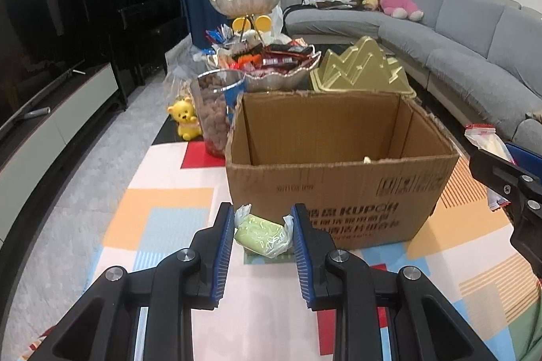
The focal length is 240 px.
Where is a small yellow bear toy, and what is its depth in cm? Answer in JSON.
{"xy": [182, 110], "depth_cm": 48.4}
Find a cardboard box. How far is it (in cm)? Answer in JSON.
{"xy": [294, 146], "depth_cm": 36.0}
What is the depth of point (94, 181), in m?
1.042
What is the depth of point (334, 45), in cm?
102.4
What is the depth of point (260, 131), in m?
0.347
